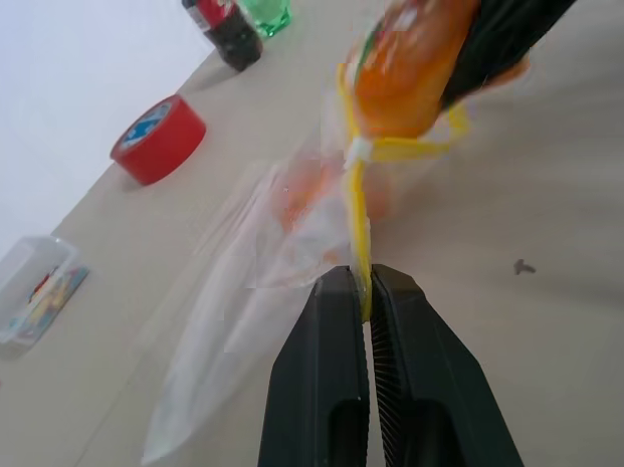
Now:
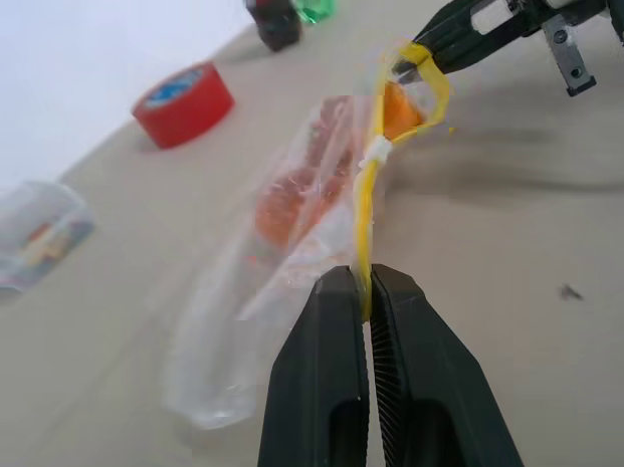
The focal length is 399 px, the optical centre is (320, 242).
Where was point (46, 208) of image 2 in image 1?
[44, 260]
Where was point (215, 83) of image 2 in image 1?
[185, 113]
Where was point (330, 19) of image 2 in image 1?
[287, 28]
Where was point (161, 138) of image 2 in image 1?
[141, 175]
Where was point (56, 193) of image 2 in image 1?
[50, 245]
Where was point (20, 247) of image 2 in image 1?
[25, 302]
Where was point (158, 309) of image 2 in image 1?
[155, 342]
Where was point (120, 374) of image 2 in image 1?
[127, 409]
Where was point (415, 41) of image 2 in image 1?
moved
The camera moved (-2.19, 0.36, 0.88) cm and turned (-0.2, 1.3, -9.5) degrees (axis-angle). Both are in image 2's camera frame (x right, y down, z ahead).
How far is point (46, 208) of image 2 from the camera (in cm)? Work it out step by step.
Match in image 1: (44, 260)
Lens distortion: small
With the camera's turn undone = (44, 260) rotated by (0.2, -1.3, 9.5) degrees = (31, 212)
Parallax in x = 31 - 46 = -15 px
Pixels from centre = 31 - 320 = -289 px
Depth = (focal length * move right - pixels from centre * move ahead) / parallax = (399 * (-2.19) - (-289) * 0.88) / (-15) = (-873.81 - (-254.32)) / (-15) = -619.49 / (-15) = 41.3 cm
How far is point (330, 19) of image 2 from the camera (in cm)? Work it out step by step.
Match in image 1: (287, 28)
Lens distortion: small
With the camera's turn undone = (287, 28) rotated by (0.2, -1.3, 9.5) degrees = (314, 23)
Parallax in x = 314 - 330 = -16 px
Pixels from centre = 314 - 320 = -6 px
Depth = (focal length * move right - pixels from centre * move ahead) / parallax = (399 * (-2.19) - (-6) * 0.88) / (-16) = (-873.81 - (-5.28)) / (-16) = -868.53 / (-16) = 54.3 cm
